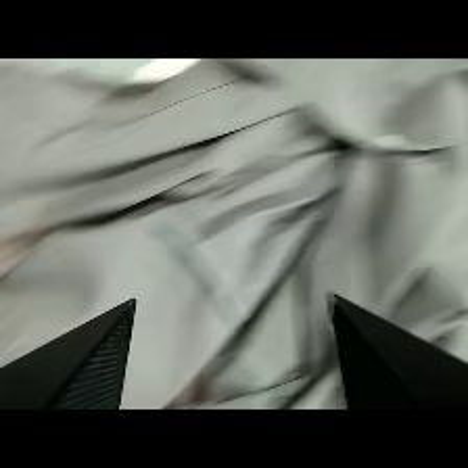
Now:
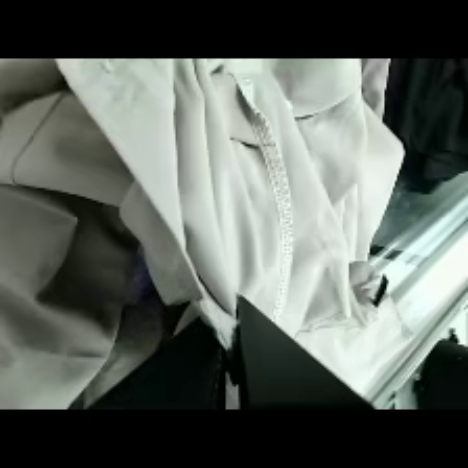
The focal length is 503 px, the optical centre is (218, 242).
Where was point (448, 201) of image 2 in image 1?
out of view
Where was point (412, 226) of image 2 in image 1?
out of view
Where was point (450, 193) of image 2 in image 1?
out of view
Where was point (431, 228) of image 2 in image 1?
out of view
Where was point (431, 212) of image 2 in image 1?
out of view
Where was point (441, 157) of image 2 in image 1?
out of view
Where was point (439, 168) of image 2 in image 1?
out of view
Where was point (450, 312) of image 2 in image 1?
out of view
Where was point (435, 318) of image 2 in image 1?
out of view
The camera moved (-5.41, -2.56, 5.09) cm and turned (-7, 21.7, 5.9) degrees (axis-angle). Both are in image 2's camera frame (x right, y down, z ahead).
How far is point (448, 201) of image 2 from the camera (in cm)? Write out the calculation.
Match in image 1: out of view, so can't triangulate
Estimated depth ≈ 64.6 cm
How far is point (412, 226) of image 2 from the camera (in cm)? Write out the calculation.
Match in image 1: out of view, so can't triangulate
Estimated depth ≈ 59.2 cm
